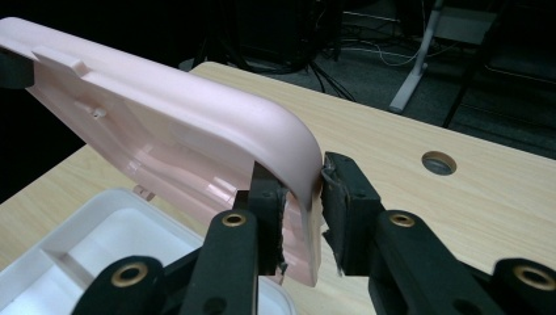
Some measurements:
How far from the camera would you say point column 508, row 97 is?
149.2 centimeters.
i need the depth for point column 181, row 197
21.5 centimeters, roughly.
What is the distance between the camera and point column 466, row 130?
135.2 centimeters or so.
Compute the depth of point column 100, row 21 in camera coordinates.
Depth: 109.9 centimeters.
